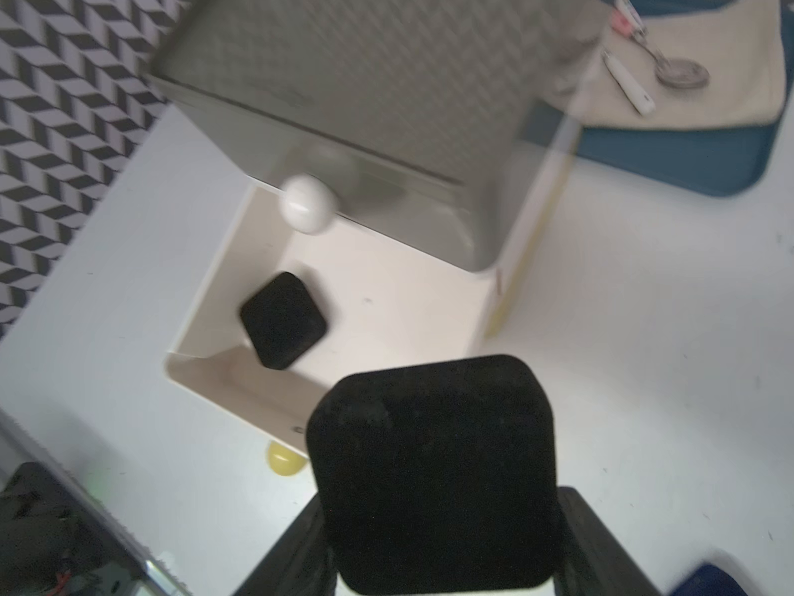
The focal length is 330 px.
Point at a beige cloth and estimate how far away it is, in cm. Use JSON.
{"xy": [731, 37], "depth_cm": 34.1}
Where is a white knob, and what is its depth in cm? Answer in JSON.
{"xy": [307, 200], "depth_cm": 16.8}
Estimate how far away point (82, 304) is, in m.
0.426
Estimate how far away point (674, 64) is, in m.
0.350
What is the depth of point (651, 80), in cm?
35.2
